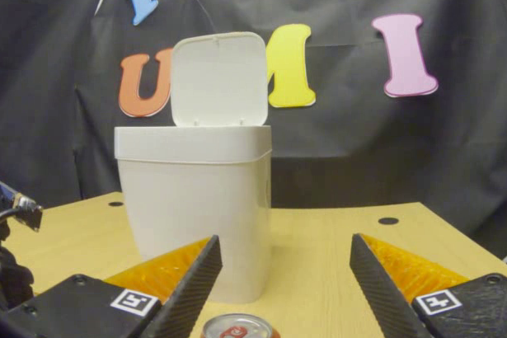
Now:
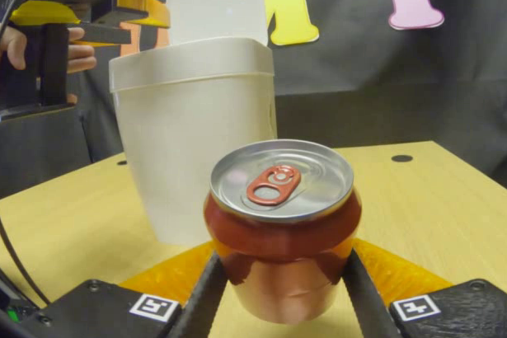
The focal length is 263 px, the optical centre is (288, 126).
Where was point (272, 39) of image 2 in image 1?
[270, 100]
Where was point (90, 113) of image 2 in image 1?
[84, 149]
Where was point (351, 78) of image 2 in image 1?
[344, 144]
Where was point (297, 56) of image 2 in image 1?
[293, 120]
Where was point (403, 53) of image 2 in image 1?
[396, 120]
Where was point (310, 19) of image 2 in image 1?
[308, 83]
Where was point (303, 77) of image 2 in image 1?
[298, 141]
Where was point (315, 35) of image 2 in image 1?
[311, 100]
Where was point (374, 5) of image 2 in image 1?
[371, 70]
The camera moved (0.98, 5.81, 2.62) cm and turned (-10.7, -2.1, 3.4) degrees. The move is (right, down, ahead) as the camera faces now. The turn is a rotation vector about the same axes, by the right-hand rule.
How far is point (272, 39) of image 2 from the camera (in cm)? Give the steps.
In image 1: (270, 100)
Lens distortion: too large to triangulate
Depth ≈ 77.7 cm
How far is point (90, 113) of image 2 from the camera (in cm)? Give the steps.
In image 1: (84, 149)
Lens distortion: too large to triangulate
Depth ≈ 99.4 cm
